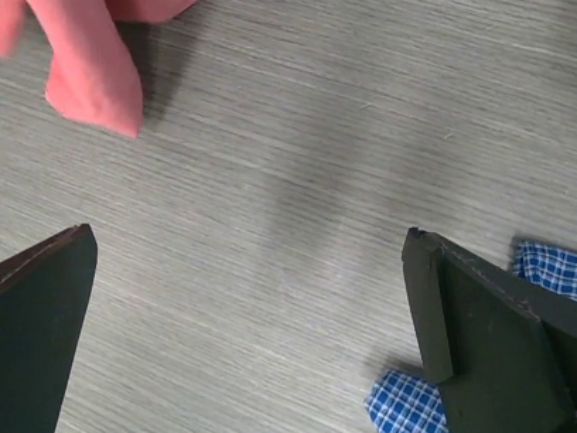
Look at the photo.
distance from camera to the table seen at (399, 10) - 248 mm
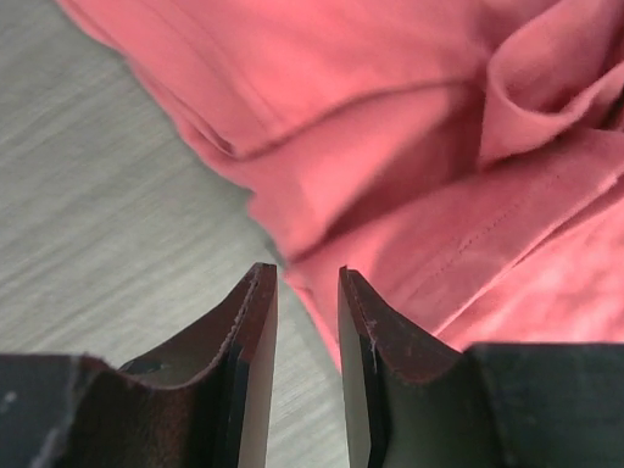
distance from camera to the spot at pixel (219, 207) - 193 mm
